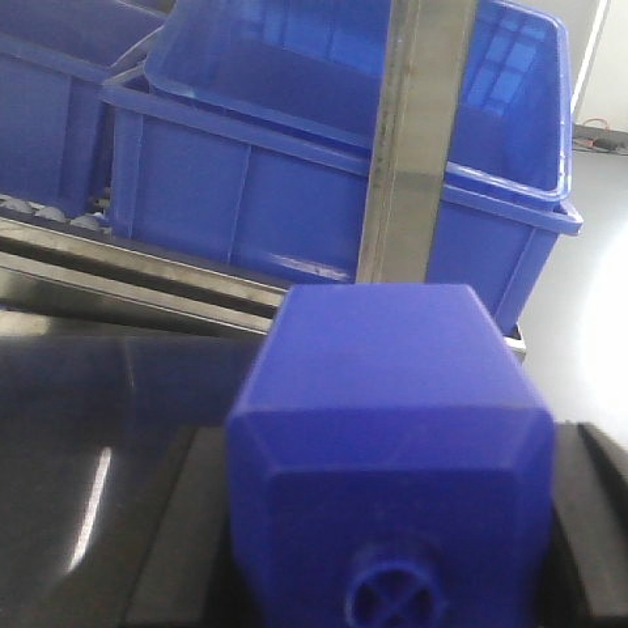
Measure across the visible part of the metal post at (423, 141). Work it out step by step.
True size ≈ 6.1 cm
Edge pixels: (376, 135), (449, 145)
Apparent size = √((449 - 376)² + (145 - 135)²) = 74 px
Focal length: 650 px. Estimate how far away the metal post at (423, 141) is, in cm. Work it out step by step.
Depth = focal length · true size / apparent size = 650 · 6.1 / 74 = 53.6 cm
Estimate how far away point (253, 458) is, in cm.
7.1
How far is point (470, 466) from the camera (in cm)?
7.0
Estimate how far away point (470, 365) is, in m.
0.08
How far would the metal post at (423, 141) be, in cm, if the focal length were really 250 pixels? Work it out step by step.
Depth = focal length · true size / apparent size = 250 · 6.1 / 74 = 20.6 cm
